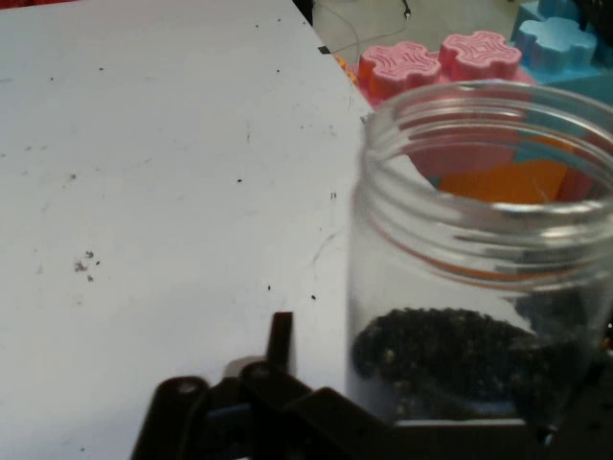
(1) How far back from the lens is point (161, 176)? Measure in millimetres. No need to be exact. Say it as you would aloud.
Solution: four hundred twelve millimetres
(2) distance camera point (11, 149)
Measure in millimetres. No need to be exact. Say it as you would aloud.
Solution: four hundred thirty-seven millimetres
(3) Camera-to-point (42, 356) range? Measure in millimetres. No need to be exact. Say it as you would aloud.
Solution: three hundred one millimetres
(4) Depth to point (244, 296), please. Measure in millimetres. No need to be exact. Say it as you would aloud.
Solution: three hundred twenty-nine millimetres
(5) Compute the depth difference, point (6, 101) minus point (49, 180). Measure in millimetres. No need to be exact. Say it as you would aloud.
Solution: eighty millimetres
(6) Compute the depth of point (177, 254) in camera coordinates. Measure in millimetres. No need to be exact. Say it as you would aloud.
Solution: three hundred fifty-four millimetres
